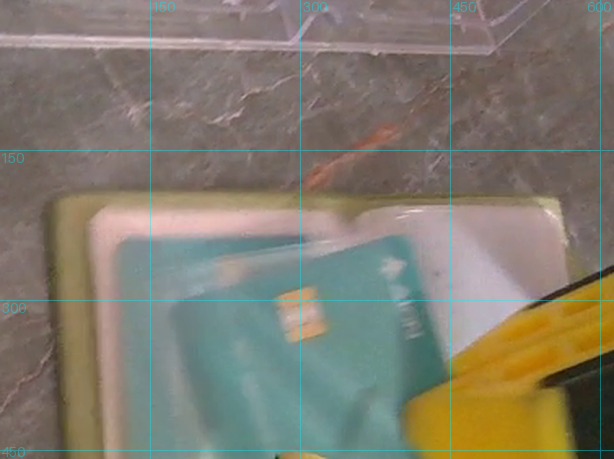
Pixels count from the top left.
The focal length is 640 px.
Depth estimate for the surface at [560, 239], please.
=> ~24.4cm
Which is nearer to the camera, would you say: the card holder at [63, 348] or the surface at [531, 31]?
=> the card holder at [63, 348]
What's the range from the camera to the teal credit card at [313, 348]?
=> ~14.9cm
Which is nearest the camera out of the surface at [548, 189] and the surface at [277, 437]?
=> the surface at [277, 437]
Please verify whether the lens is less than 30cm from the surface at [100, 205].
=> yes
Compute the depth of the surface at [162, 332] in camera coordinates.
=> ~13.9cm
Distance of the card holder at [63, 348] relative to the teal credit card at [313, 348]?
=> ~5.6cm
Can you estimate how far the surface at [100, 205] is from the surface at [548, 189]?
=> ~17.5cm
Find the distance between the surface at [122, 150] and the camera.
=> ~15.6cm
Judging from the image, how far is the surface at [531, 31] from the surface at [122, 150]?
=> ~19.5cm
